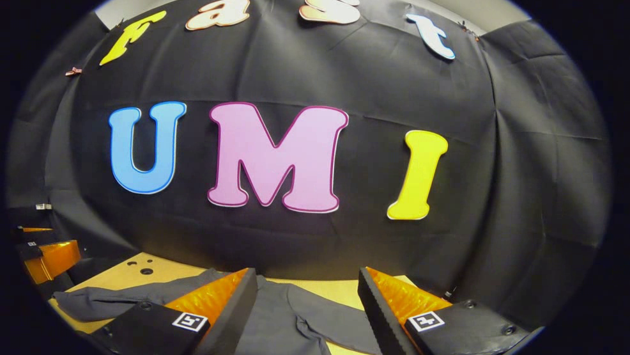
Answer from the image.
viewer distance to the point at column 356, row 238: 584 mm
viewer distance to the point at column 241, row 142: 480 mm
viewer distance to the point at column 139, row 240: 512 mm
